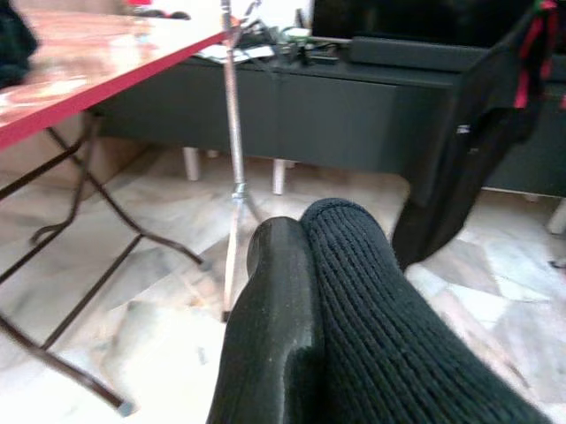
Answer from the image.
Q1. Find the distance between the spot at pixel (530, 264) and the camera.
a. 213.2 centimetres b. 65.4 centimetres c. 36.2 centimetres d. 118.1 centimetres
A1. d. 118.1 centimetres

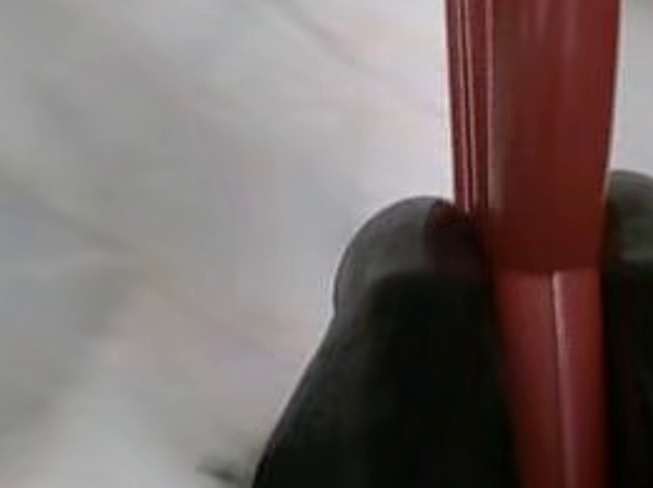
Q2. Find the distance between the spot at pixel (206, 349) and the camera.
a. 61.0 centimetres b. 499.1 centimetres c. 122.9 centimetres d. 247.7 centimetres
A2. a. 61.0 centimetres

